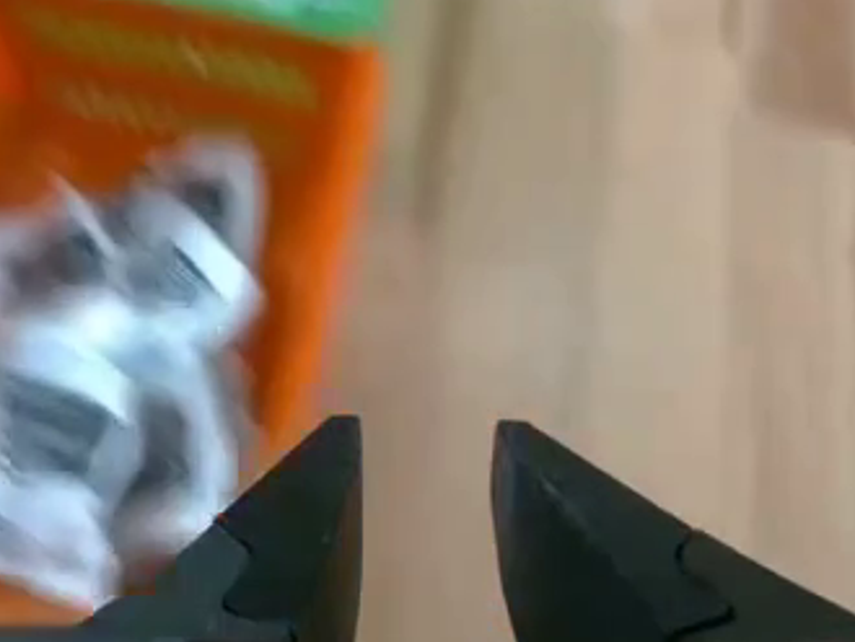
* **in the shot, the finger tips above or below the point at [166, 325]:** Below.
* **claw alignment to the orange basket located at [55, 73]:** Left 9.7 cm / up 4.1 cm.
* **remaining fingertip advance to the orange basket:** 14.4 cm.
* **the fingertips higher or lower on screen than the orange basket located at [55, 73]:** Lower.
